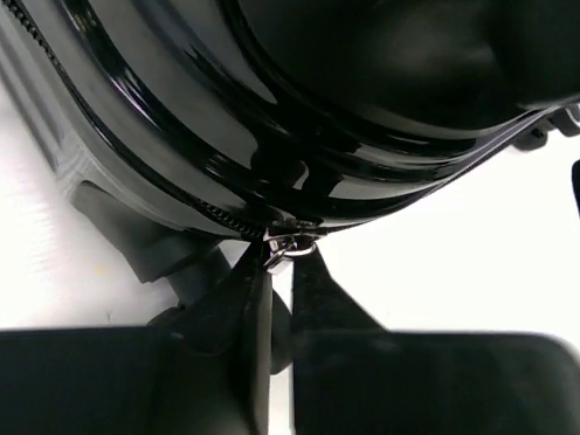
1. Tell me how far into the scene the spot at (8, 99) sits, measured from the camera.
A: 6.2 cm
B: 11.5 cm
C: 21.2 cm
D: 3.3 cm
C: 21.2 cm
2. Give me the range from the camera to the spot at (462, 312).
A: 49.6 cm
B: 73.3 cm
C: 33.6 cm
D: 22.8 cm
C: 33.6 cm
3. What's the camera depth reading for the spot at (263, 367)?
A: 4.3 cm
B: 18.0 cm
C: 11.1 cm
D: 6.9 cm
C: 11.1 cm
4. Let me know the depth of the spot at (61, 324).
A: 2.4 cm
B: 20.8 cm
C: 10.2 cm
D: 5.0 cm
B: 20.8 cm
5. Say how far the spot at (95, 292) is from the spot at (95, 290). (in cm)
0.1 cm
